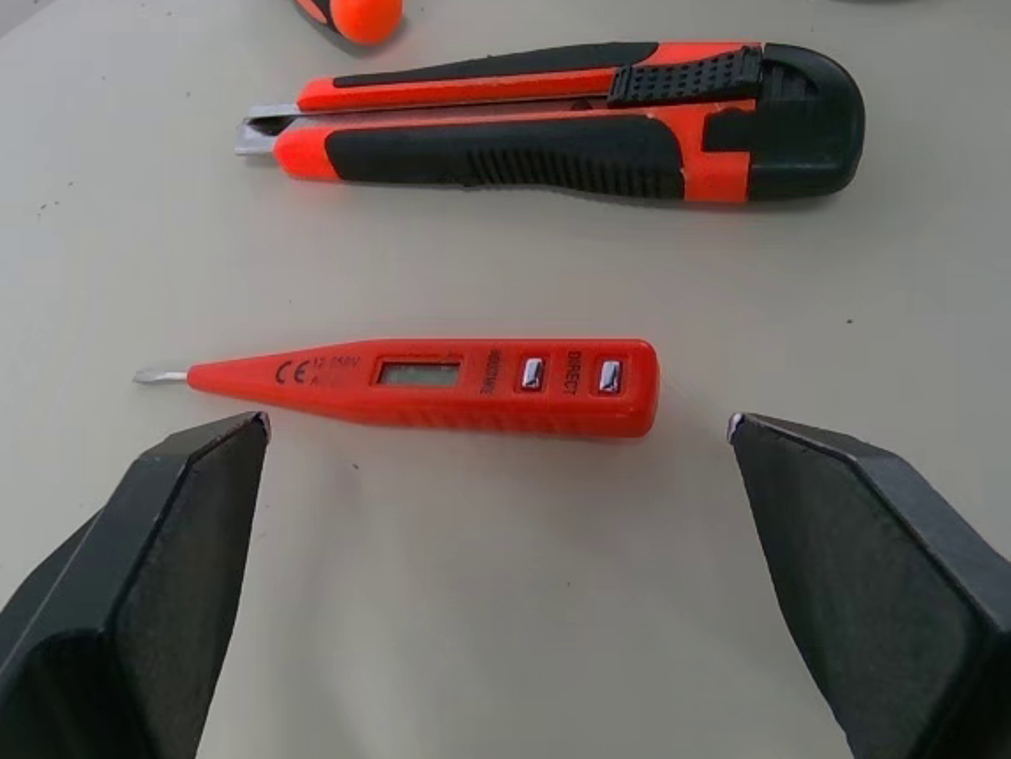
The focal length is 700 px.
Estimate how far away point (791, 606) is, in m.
0.086
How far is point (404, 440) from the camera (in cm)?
13.5
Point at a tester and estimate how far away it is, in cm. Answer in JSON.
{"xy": [429, 383], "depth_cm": 13.1}
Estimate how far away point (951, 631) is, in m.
0.059
